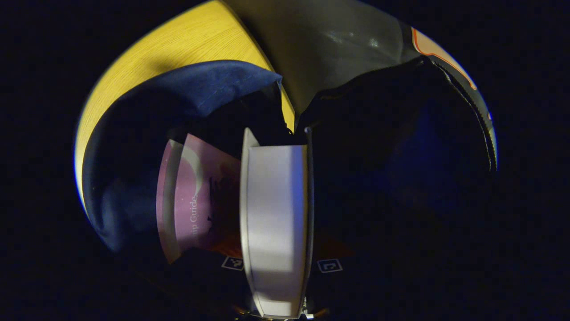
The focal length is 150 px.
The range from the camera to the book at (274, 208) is 5.9 centimeters.
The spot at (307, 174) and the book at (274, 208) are 2.2 centimeters apart.
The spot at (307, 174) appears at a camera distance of 6.1 centimeters.
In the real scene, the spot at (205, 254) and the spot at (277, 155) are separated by 8.5 centimeters, point to point.
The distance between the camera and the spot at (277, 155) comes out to 6.3 centimeters.
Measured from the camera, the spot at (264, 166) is 6.3 centimeters away.
